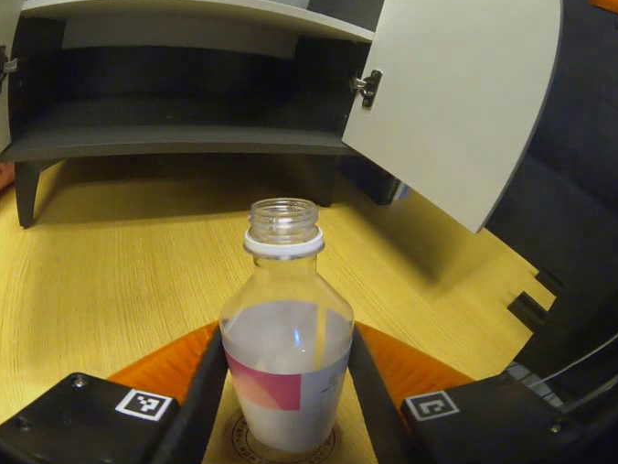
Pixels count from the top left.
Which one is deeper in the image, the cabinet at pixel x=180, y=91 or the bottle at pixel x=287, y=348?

the cabinet

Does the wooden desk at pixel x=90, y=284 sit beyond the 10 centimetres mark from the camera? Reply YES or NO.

YES

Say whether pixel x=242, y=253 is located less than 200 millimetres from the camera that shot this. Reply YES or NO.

NO

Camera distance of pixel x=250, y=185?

~45.4 centimetres

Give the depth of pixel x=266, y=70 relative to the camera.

~50.0 centimetres

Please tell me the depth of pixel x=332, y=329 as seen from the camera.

~11.2 centimetres

